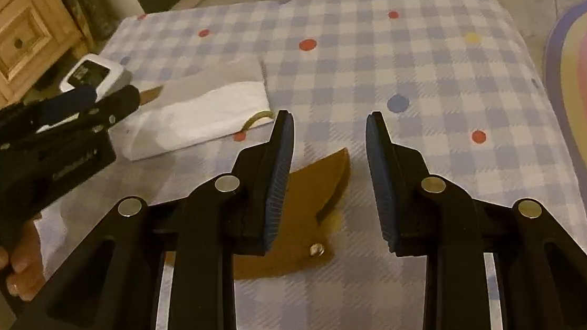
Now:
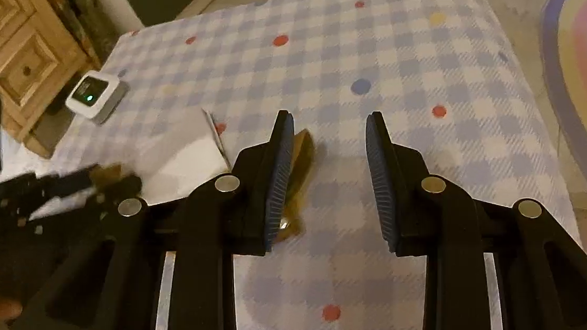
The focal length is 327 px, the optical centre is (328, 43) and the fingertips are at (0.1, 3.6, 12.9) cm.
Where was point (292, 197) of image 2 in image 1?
[323, 220]
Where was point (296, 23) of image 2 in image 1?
[325, 27]
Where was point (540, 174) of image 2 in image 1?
[569, 204]
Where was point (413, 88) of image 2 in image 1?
[453, 110]
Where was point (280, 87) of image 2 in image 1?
[309, 95]
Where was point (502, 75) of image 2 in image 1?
[536, 102]
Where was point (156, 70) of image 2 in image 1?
[164, 61]
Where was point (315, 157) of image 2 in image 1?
[351, 178]
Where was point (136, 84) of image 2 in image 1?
[140, 74]
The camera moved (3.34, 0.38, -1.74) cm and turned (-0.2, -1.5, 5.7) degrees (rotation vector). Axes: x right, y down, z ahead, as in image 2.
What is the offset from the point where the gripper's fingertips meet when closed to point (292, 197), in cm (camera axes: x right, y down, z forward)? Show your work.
In image 1: (323, 220)
Lens distortion: too large to triangulate
Estimated depth: about 17.9 cm
Right of the camera: about -2.2 cm
Down from the camera: about 9.2 cm
From the fingertips = (right, down, depth) - fingertips = (-2.2, 9.2, 17.9) - (0.1, 3.6, 12.9) = (-2.3, 5.6, 5.0) cm
Between the fingers? no
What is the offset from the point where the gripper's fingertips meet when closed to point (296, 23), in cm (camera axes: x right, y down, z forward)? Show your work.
In image 1: (325, 27)
Lens distortion: small
Corrected for the turn = (325, 27) rotated by (0.2, 1.5, -5.7) degrees = (332, 26)
Disparity in x = 332 - 296 = 36 px
Pixels from centre = 332 - 328 = 4 px
Depth = (focal length * move right - pixels from centre * move ahead) / disparity = (327 * 3.34 - 4 * (-1.74)) / 36 = (1092.18 - (-6.96)) / 36 = 1099.14 / 36 = 30.5 cm
Right of the camera = (x - centre x) * depth / focal length = (296 - 328) * 30.5 / 327 = -3.0 cm
Down from the camera = (y - centre y) * depth / focal length = (23 - 43) * 30.5 / 327 = -1.9 cm
From the fingertips = (right, down, depth) - fingertips = (-3.0, -1.9, 30.5) - (0.1, 3.6, 12.9) = (-3.1, -5.5, 17.6) cm
Between the fingers? no
